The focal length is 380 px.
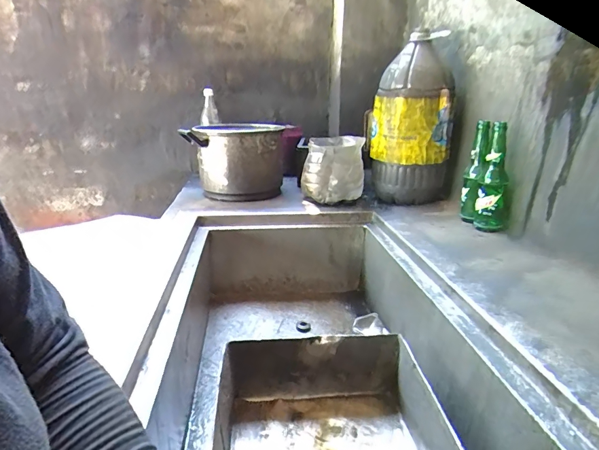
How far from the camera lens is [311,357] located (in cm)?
60.9

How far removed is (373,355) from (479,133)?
50.8 centimetres

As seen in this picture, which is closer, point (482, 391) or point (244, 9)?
point (482, 391)

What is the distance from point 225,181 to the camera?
1019 mm

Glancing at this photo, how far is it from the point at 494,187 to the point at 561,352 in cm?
40.5

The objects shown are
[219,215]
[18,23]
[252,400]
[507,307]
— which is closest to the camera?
[507,307]

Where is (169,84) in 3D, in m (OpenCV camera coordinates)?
(-0.510, -0.550, 1.486)

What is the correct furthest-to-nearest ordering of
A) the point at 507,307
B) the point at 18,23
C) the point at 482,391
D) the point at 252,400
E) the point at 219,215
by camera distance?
the point at 18,23, the point at 219,215, the point at 252,400, the point at 507,307, the point at 482,391

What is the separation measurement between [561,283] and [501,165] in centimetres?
25.4

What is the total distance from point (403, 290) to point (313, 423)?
0.297 meters

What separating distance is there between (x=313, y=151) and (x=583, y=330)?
27.24 inches

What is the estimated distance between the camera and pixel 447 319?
1.811ft

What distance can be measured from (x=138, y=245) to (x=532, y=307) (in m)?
1.255

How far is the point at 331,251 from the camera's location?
974mm

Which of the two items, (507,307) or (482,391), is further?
(507,307)

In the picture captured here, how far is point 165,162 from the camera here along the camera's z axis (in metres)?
1.554

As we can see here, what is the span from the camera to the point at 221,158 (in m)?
1.009

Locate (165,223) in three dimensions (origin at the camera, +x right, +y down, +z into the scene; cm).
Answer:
(-48.7, -0.4, 137.5)

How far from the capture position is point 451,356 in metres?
0.544

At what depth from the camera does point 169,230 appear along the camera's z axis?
1350 mm

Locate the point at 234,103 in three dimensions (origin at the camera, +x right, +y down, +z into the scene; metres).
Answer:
(-0.269, -0.502, 1.569)

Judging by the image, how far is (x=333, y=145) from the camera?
1.107 m
